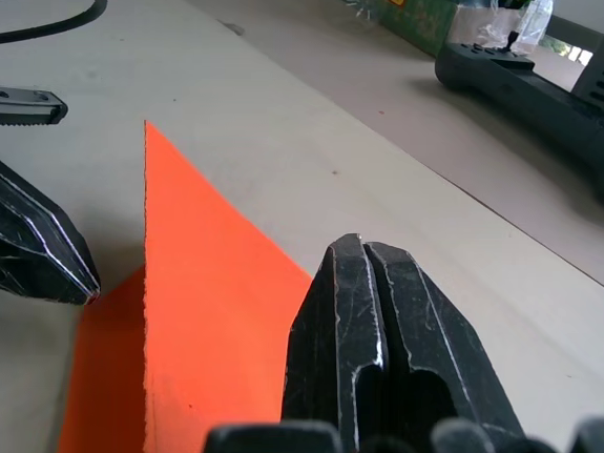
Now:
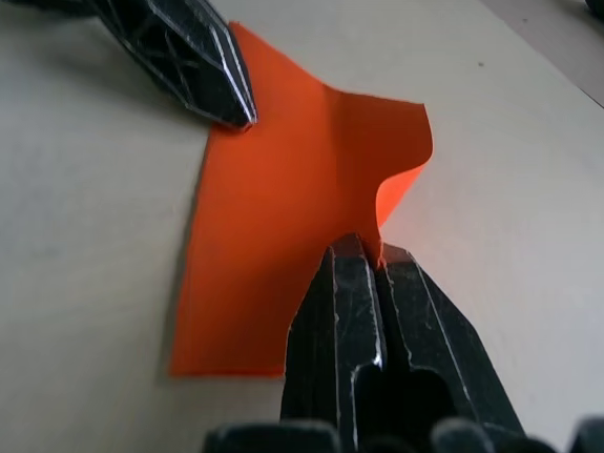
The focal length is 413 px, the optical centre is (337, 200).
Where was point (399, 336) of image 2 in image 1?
on the gripper
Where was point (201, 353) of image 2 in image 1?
out of view
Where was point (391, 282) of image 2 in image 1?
on the gripper
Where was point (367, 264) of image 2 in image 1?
on the gripper
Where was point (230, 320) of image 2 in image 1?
out of view
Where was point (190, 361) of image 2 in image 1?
out of view
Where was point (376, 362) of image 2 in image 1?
on the gripper
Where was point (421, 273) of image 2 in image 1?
on the gripper
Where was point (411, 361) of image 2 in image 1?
on the gripper
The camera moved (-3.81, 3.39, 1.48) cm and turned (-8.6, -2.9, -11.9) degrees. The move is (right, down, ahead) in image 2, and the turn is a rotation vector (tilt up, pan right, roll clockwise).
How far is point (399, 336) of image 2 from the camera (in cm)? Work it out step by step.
Same point in image 1: it moves with the camera, so can't triangulate
Depth by eye ≈ 6.1 cm
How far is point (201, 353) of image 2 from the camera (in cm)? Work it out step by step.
Same point in image 1: out of view, so can't triangulate
Depth by eye ≈ 8.8 cm
